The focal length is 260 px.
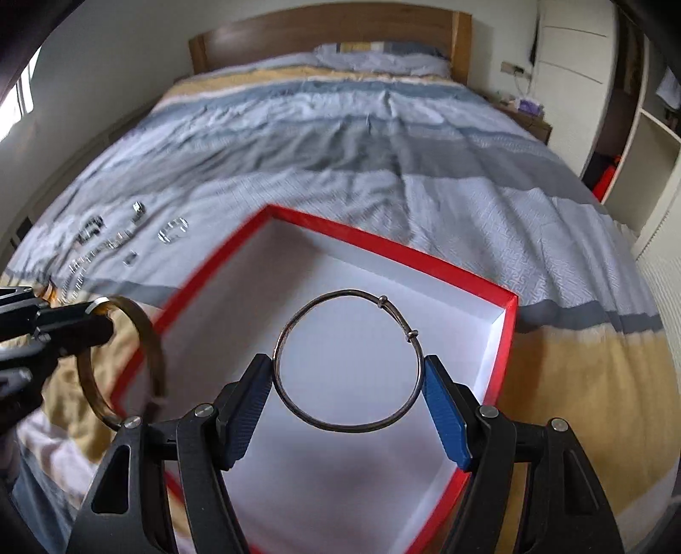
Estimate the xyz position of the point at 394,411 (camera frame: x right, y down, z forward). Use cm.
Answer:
(2.9, 7.2, 14.5)

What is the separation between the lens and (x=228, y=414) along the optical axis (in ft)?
0.23

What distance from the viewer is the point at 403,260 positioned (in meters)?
0.17

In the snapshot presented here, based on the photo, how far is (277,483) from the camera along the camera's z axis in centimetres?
12.1

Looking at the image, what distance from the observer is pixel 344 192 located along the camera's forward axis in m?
0.26

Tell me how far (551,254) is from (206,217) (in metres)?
0.37

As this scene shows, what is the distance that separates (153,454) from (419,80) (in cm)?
128.8

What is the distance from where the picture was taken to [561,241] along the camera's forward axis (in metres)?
0.20

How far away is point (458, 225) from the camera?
0.23 meters

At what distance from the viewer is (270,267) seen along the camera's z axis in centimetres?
21.3

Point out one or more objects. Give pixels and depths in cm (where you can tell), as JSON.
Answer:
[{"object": "wooden headboard", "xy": [332, 33]}, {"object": "thin metal wire bangle", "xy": [340, 293]}, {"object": "brown bangle", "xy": [149, 336]}, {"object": "box", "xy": [383, 243], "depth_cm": 17.4}]

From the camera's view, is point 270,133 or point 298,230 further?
point 270,133

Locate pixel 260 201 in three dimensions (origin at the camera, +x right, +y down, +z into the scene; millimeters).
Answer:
(-95, -99, 268)

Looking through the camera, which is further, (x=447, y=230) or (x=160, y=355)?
(x=447, y=230)

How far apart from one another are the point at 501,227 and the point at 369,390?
0.642 ft

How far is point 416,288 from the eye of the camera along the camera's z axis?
186 millimetres

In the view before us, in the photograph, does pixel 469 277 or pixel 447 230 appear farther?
pixel 447 230

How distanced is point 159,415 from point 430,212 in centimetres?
29.3
